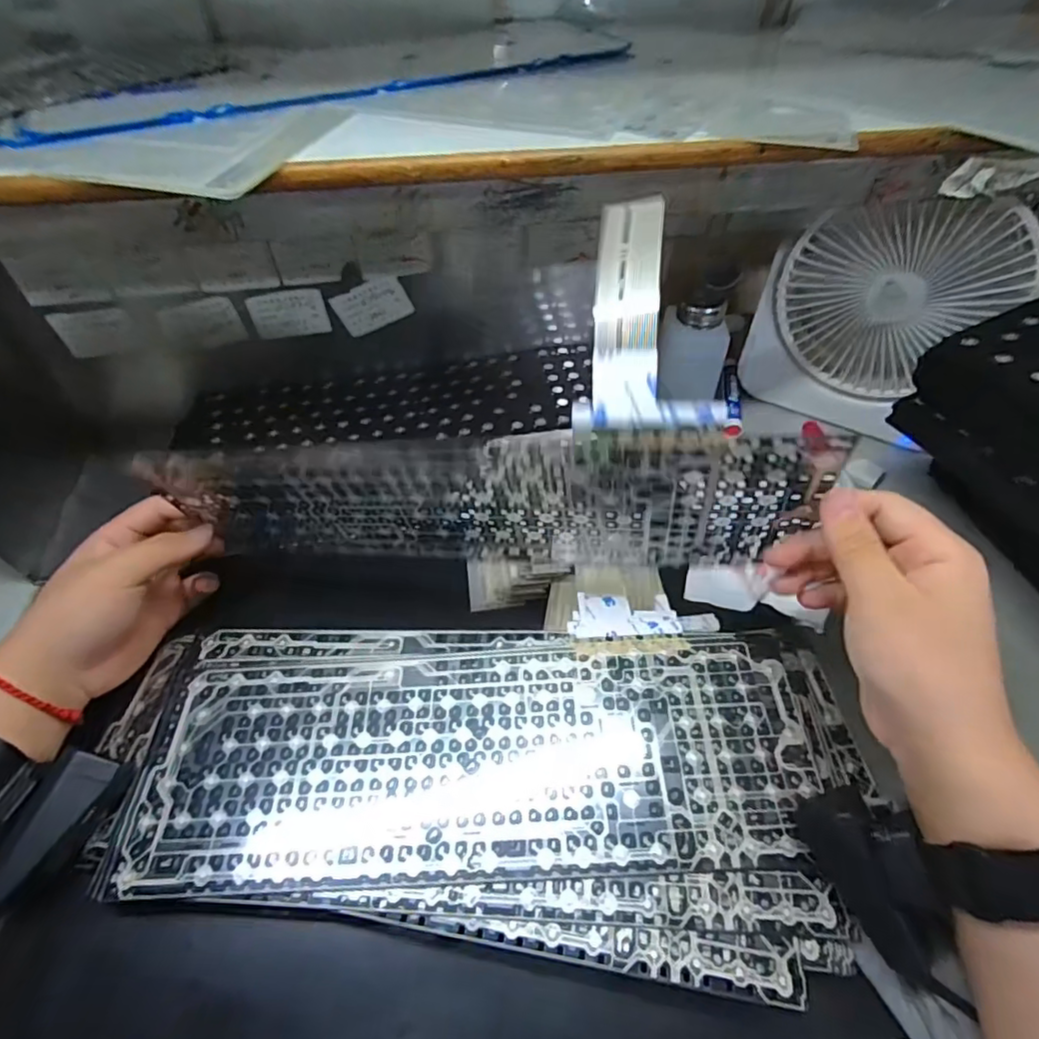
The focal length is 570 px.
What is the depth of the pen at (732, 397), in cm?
52.1
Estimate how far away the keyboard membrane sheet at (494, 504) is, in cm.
32.2
